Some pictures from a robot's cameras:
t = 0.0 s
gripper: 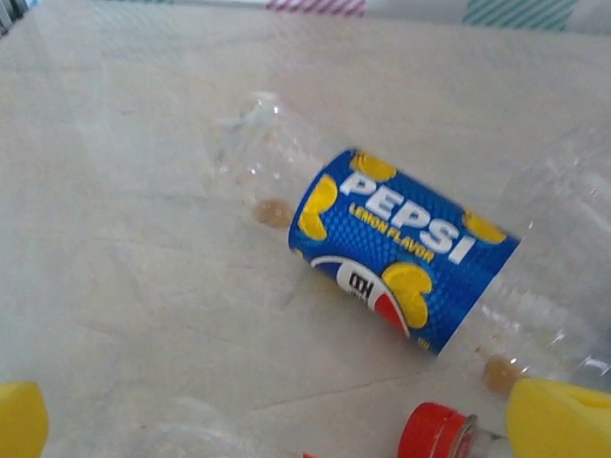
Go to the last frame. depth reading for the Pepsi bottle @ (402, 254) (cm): 18
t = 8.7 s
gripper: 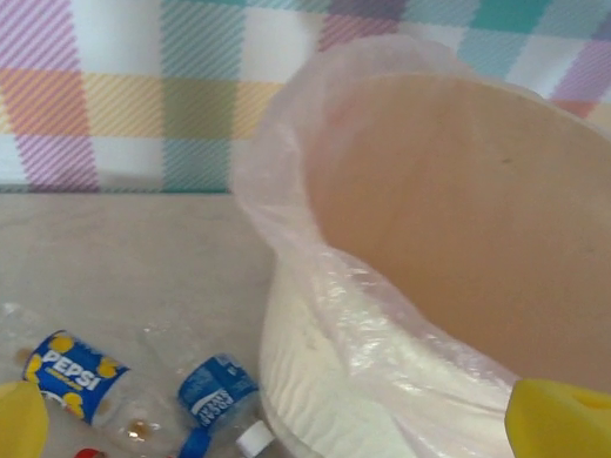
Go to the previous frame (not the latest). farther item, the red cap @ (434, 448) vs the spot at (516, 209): spot at (516, 209)
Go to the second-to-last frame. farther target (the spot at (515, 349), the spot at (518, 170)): spot at (518, 170)
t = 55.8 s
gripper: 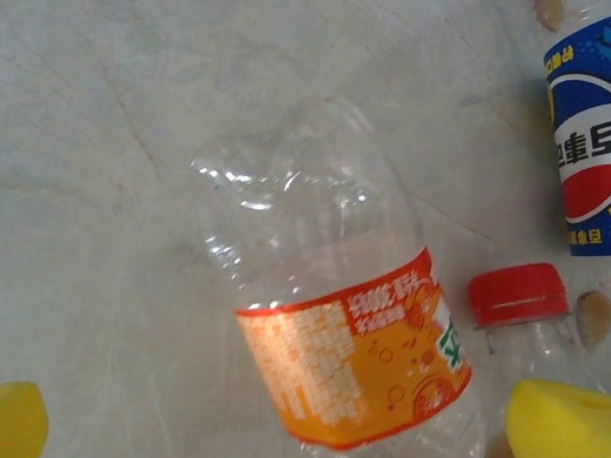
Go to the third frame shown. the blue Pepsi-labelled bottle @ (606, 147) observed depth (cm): 15
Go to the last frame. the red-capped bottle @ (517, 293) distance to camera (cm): 16
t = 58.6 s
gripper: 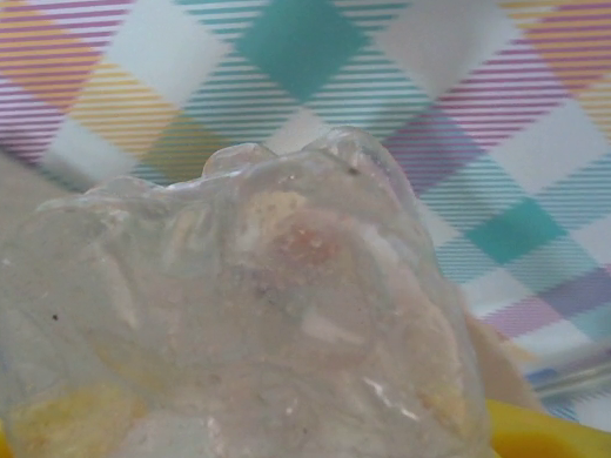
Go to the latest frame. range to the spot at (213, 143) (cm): 48
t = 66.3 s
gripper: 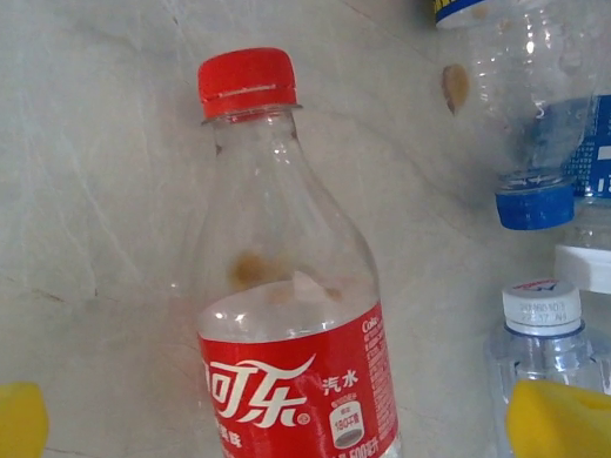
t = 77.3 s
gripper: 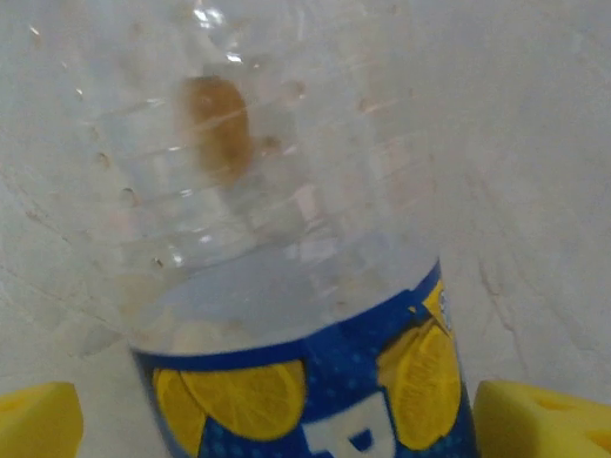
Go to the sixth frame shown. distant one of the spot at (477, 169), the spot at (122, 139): spot at (477, 169)
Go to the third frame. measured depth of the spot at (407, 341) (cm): 11
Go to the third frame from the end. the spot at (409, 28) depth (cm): 39
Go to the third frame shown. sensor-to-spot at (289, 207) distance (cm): 11
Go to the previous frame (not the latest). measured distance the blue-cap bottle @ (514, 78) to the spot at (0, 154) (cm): 20
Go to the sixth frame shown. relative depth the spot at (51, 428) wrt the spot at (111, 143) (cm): -3
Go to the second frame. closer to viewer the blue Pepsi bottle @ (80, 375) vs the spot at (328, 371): spot at (328, 371)
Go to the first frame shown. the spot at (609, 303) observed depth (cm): 18
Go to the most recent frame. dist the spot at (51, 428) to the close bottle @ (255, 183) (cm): 7
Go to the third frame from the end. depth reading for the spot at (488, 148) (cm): 48
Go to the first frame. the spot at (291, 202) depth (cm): 22
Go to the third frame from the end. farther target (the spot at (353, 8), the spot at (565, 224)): spot at (565, 224)
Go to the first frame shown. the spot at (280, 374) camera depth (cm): 19
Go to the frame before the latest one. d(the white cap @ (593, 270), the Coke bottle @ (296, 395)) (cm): 17
